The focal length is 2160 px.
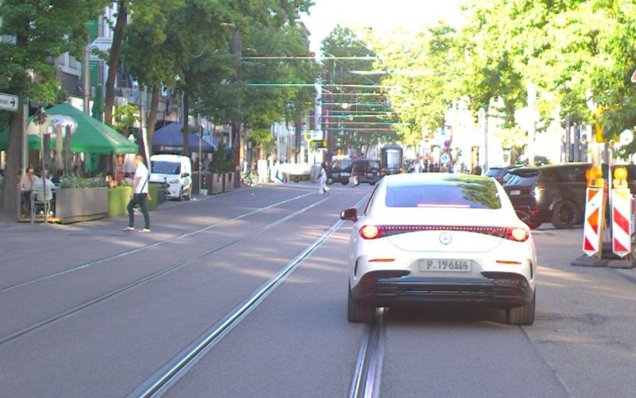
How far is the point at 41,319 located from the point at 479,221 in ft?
14.6

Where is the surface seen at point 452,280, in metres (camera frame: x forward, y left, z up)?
(19.79, -1.23, -0.75)

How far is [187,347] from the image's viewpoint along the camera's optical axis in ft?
59.0

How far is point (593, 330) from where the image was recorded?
20696 mm

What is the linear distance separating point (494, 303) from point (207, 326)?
106 inches

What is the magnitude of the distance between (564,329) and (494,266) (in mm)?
1391

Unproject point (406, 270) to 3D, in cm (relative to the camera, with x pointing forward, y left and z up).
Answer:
(1979, -81, -65)

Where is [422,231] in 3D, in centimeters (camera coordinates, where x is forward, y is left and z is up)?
(1988, -96, -29)

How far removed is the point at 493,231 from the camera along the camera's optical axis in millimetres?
19805

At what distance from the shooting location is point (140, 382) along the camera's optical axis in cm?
1527

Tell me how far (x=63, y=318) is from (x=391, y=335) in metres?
3.50

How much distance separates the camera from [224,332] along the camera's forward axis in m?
19.7

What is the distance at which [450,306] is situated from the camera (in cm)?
2008

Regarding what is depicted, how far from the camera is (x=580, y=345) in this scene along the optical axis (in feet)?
61.2

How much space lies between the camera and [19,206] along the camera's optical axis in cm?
5554

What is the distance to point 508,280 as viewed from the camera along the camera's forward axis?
19781mm
